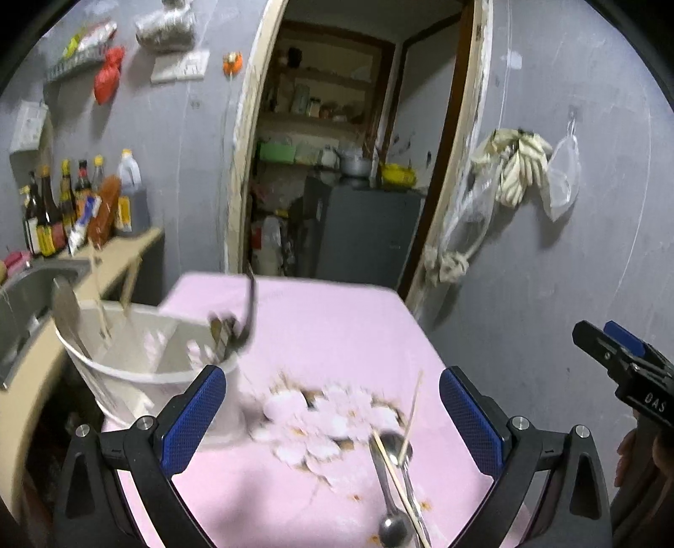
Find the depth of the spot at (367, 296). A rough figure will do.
0.54 metres

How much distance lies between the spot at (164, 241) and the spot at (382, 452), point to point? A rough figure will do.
0.80 metres

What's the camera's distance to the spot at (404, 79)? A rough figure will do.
1.30 metres

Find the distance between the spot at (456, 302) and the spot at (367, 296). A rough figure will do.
0.58 metres

